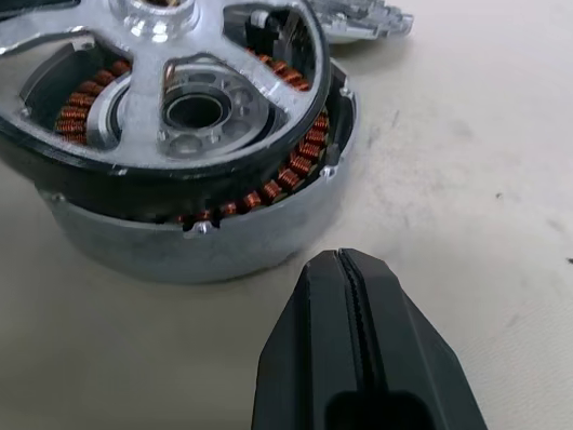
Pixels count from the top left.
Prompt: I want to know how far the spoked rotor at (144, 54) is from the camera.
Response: 3.7 inches.

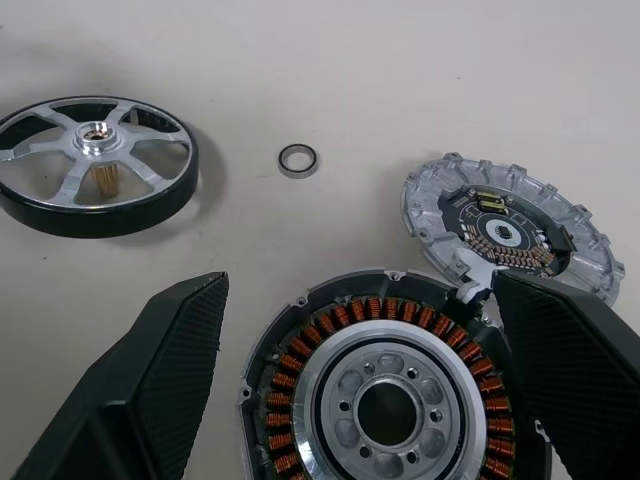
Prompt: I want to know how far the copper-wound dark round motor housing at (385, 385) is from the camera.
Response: 5.0 inches.

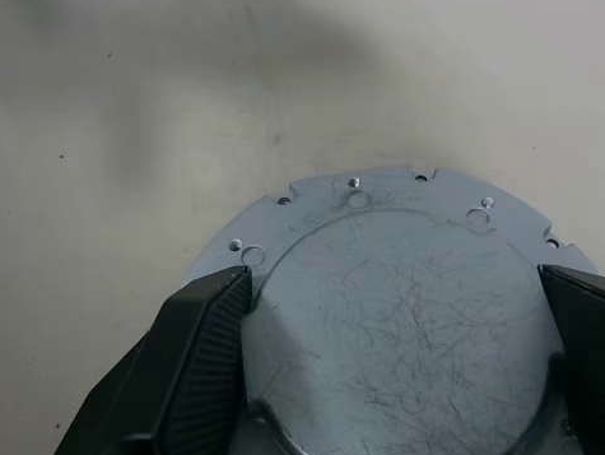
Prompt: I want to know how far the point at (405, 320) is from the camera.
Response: 3.5 inches.

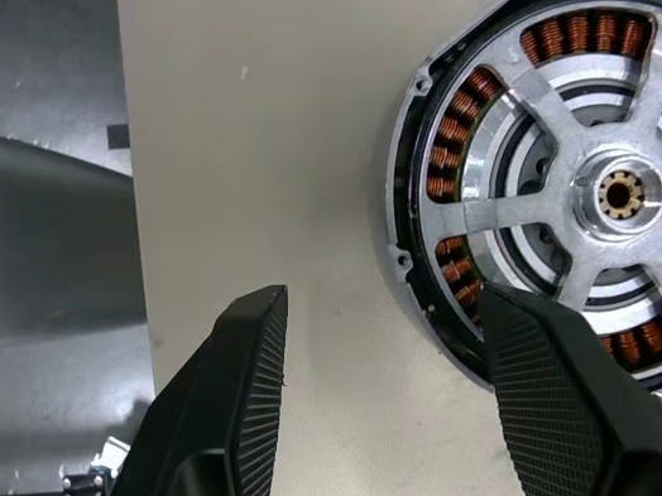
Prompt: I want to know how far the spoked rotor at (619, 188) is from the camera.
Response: 4.4 inches.

